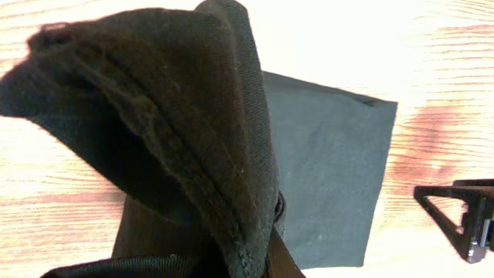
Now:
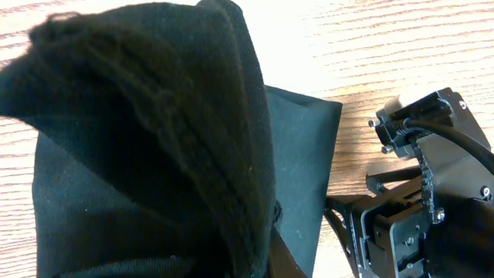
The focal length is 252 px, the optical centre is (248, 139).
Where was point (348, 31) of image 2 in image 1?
[424, 54]
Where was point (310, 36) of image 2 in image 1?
[394, 54]
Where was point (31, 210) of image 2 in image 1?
hidden
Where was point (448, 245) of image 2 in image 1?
out of view
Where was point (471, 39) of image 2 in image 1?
out of view
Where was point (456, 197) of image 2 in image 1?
out of view
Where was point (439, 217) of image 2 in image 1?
out of view
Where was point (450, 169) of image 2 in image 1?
out of view
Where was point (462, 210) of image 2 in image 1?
out of view
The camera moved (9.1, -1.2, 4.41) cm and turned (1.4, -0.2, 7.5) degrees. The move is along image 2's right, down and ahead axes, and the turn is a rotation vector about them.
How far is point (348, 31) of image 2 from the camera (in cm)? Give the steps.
In image 1: (424, 54)
Lens distortion: small
Corrected for the turn = (424, 54) rotated by (-1.4, 0.2, -7.5) degrees = (412, 39)
Shift in x = 412 - 348 = 64 px
Pixels from centre = 412 - 248 = 164 px
Depth = (focal length * move right - pixels from centre * move ahead) / shift = (252 * 9.1 - 164 * 4.41) / 64 = (2293.2 - 723.24) / 64 = 1569.96 / 64 = 24.5 cm
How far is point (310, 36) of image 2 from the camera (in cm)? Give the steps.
In image 1: (394, 54)
Lens distortion: small
Corrected for the turn = (394, 54) rotated by (-1.4, 0.2, -7.5) degrees = (382, 42)
Shift in x = 382 - 310 = 72 px
Pixels from centre = 382 - 248 = 134 px
Depth = (focal length * move right - pixels from centre * move ahead) / shift = (252 * 9.1 - 134 * 4.41) / 72 = (2293.2 - 590.94) / 72 = 1702.26 / 72 = 23.6 cm
